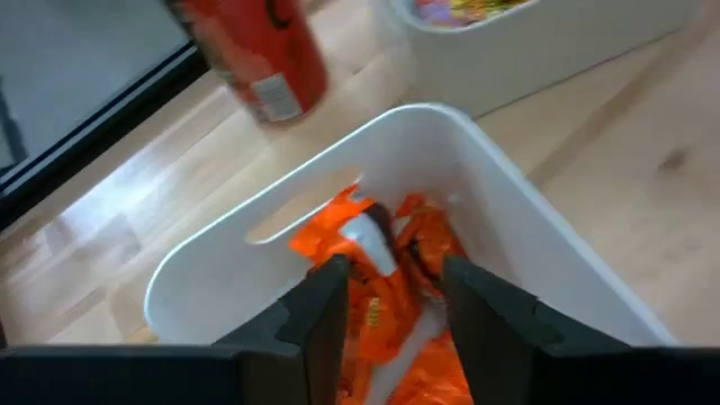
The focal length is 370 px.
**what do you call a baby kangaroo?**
a joey

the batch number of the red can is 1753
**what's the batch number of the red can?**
1753

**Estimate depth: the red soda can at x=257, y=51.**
19 cm.

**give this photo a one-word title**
grasping

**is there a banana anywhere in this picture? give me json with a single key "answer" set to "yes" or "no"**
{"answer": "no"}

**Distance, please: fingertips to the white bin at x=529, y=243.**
6 cm.

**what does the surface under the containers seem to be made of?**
light wood

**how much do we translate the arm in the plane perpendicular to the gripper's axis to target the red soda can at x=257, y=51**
7 cm to the left and 7 cm up.

